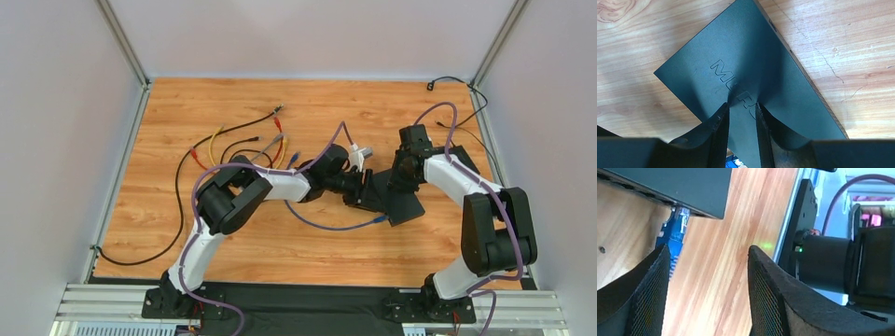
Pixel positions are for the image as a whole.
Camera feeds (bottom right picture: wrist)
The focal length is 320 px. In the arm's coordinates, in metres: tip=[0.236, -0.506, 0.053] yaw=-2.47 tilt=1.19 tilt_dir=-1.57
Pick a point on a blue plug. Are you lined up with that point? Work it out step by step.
Blue plug: at (674, 236)
Where the gripper would land if lowered vertically: (641, 247)
Gap right in the picture ≈ 0.009 m
Gap up in the picture ≈ 0.006 m
Picture right, in the arm's axes = (cos(yaw), sin(yaw)) = (cos(-2.47), sin(-2.47)) = (-0.783, -0.622)
Picture up, in the arm's axes = (-sin(yaw), cos(yaw)) = (0.622, -0.783)
Move = gap right × picture right + gap up × picture up = 0.009 × (-0.783, -0.622) + 0.006 × (0.622, -0.783) = (-0.003, -0.010) m
Goal = tip + move = (0.236, -0.506) + (-0.003, -0.010) = (0.233, -0.516) m
Distance to move = √((-0.003)² + (-0.010)²) = 0.010 m
Lined up (within 0.02 m)? 0.010 < 0.02, so yes
